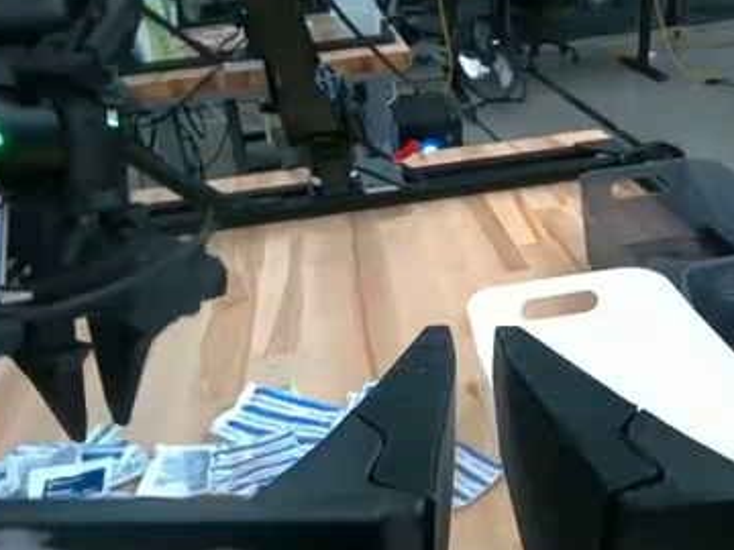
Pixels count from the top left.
Question: Depth of point <441, 13> minus depth of point <374, 430> in meters? Tell me briefly.
Answer: by 4.00 meters

Question: depth of point <461, 25>
Measure in meters. Tell me briefly.
Answer: 4.22 meters from the camera.

Question: From this vantage point, how far off is point <622, 84> in meters? Tell me briefly.
Answer: 4.29 meters from the camera.

Question: the depth at point <227, 161> in meters? Tell me briefly.
Answer: Close to 2.82 meters.

Question: How far off is point <441, 13> from point <227, 161> in meters? Tell me briefly.
Answer: About 2.01 meters, straight-line.

